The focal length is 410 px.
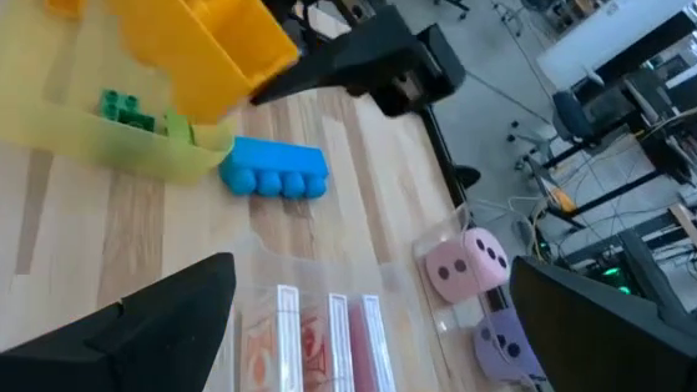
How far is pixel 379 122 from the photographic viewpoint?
2.306 ft

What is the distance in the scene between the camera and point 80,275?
297mm

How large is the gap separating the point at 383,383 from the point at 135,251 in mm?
234

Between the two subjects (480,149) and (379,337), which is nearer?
(379,337)

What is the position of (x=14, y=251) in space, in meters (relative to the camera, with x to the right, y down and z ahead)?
(-0.237, 0.039, 0.278)

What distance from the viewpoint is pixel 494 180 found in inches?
125.15

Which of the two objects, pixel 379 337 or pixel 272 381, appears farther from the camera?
pixel 379 337

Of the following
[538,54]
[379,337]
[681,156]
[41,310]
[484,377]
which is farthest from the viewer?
[538,54]

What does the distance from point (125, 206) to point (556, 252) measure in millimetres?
3350

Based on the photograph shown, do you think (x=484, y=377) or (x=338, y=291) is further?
(x=484, y=377)

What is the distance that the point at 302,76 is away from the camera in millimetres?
176

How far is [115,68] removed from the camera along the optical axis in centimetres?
41.0

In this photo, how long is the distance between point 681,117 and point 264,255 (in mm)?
3239

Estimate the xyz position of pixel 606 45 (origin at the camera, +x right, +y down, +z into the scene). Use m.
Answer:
(2.639, -1.537, 4.223)

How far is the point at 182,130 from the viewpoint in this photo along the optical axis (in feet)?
1.25

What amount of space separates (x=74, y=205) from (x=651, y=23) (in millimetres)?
5088

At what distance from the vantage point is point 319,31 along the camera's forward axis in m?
0.69

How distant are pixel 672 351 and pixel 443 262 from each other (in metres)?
0.49

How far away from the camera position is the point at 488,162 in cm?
328.4

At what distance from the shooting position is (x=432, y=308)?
0.54 metres

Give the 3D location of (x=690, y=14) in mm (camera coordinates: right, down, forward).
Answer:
(3243, -1723, 3958)

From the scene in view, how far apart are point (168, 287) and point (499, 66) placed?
5264mm

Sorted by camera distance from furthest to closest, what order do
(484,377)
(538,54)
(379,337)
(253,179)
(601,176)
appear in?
(538,54), (601,176), (484,377), (253,179), (379,337)
